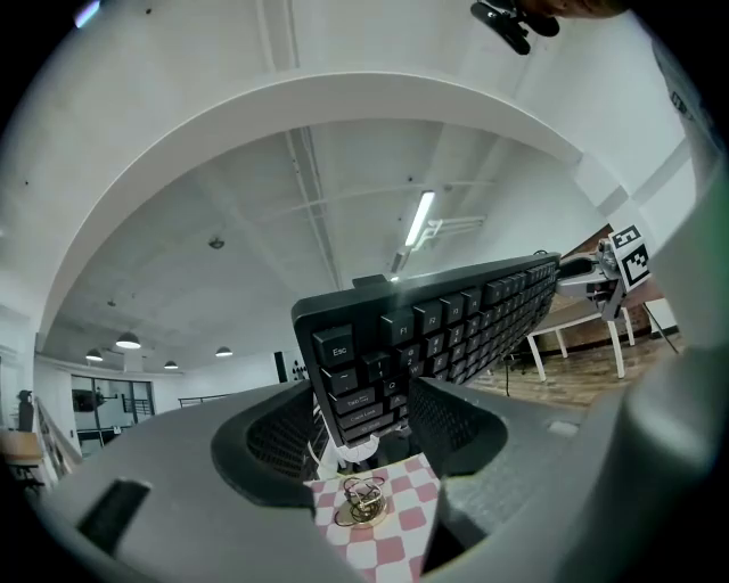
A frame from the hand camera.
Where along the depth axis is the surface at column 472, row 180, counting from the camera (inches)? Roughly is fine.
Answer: Somewhere near 99 in.
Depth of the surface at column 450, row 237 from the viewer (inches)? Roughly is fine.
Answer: It's roughly 164 in from the lens.
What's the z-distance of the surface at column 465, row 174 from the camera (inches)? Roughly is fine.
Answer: Roughly 95 in from the viewpoint.
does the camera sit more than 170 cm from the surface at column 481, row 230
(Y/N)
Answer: Y
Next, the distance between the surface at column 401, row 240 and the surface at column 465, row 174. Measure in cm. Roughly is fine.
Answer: Roughly 203 cm.
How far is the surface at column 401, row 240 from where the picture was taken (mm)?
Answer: I'd estimate 4083 mm.
